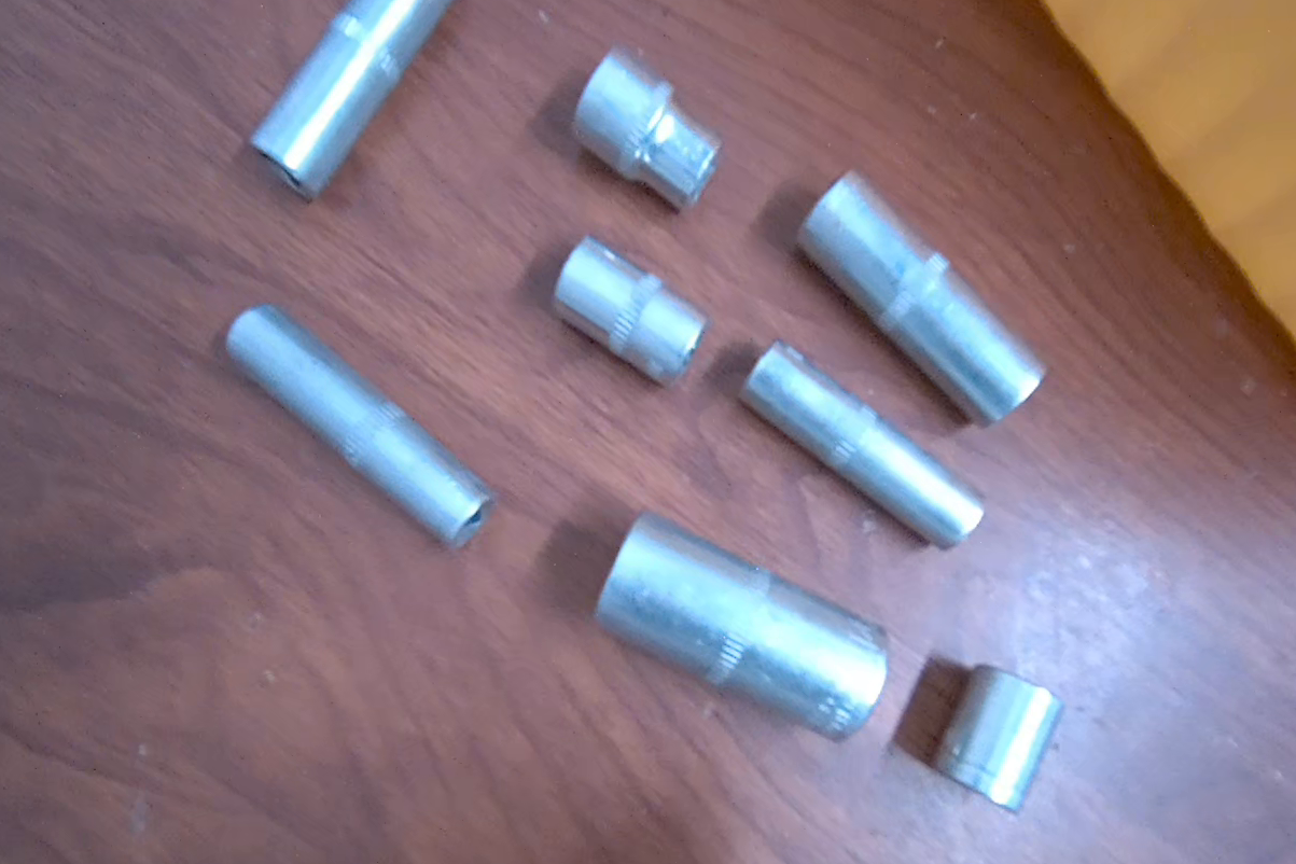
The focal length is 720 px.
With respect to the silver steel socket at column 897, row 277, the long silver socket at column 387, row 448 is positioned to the left in the frame.
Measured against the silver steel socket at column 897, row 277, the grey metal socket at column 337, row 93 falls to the left in the image.
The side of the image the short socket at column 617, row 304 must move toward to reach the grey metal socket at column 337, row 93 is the left.
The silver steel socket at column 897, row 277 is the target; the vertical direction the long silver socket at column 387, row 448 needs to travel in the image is up.
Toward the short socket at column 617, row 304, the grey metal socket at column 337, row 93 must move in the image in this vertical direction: down.
